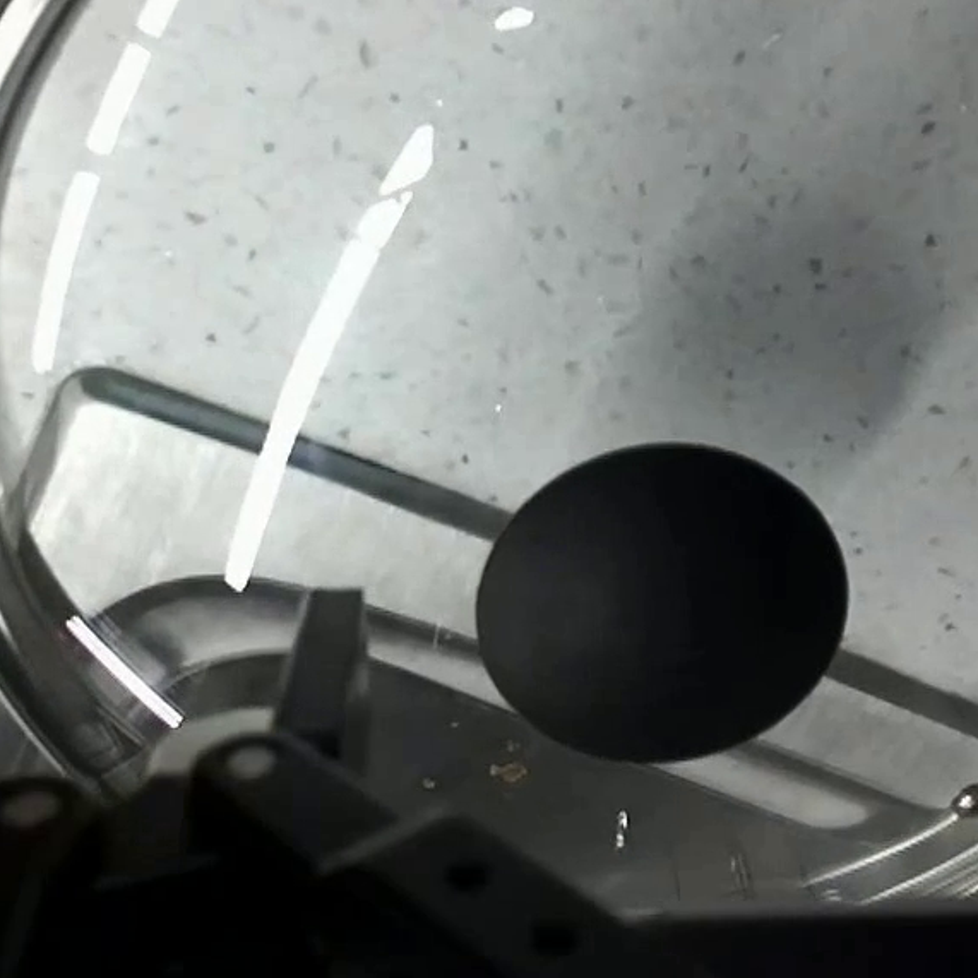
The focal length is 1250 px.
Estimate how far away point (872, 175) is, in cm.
23.3
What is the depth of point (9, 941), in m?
0.089
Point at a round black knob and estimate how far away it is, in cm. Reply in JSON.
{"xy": [658, 608], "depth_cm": 19.4}
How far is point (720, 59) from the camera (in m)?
0.223
